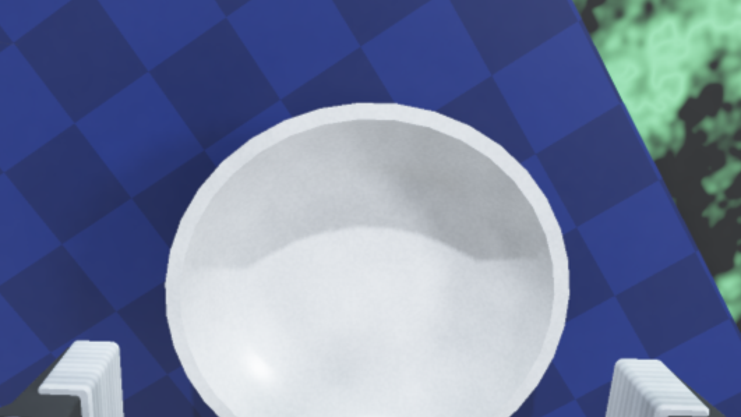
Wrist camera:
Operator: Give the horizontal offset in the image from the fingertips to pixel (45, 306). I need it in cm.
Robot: 7.3 centimetres left, approximately.
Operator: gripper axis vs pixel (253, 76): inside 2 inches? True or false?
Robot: false
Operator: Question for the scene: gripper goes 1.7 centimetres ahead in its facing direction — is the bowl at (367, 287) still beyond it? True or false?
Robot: true
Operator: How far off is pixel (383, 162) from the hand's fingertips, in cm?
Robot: Close to 5.0 centimetres.
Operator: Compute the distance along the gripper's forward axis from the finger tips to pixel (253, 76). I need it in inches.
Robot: That'd be 1.4 inches.
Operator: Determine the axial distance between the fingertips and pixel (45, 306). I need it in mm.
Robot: Pixel (45, 306): 35 millimetres.
